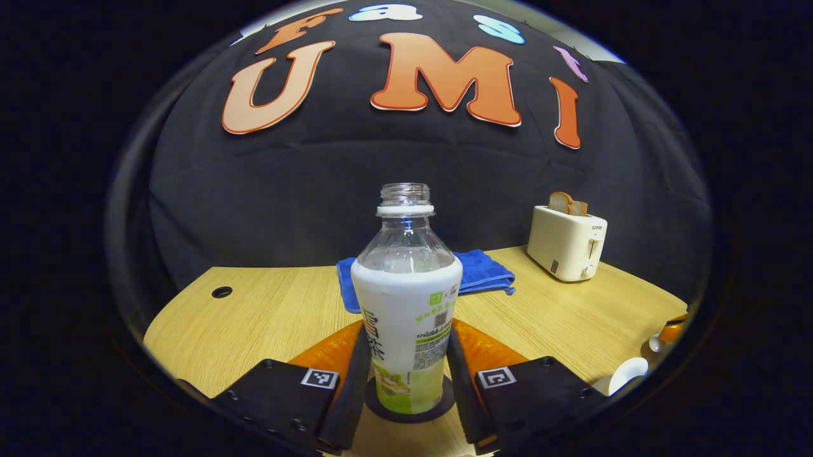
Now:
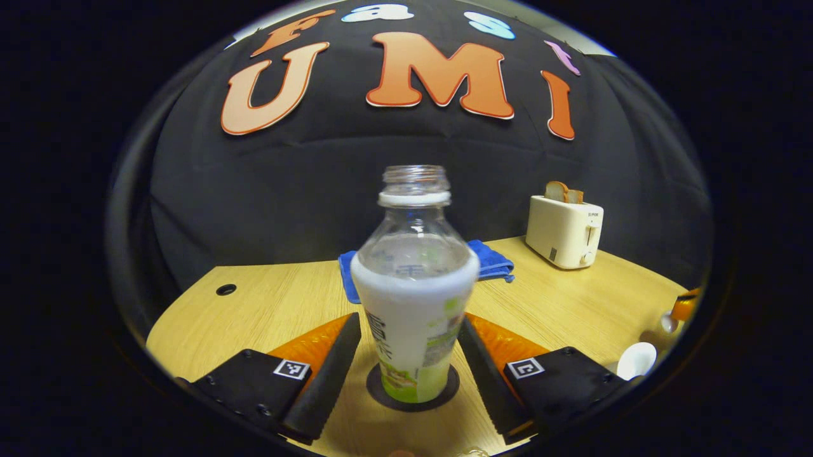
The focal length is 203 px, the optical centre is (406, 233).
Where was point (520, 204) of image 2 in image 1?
[523, 214]
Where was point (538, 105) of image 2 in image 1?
[545, 112]
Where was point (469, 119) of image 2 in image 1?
[476, 125]
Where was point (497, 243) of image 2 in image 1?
[498, 253]
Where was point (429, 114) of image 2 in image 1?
[434, 119]
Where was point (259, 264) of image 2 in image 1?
[256, 266]
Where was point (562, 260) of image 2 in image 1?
[563, 272]
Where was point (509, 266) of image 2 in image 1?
[510, 278]
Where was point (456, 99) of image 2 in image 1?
[463, 105]
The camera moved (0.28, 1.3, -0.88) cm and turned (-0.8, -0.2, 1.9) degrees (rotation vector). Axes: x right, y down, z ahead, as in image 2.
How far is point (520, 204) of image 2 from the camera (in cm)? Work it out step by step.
Same point in image 1: (523, 214)
Lens distortion: too large to triangulate
Estimated depth ≈ 50.8 cm
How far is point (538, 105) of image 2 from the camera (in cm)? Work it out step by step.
Same point in image 1: (545, 112)
Lens distortion: too large to triangulate
Estimated depth ≈ 39.5 cm
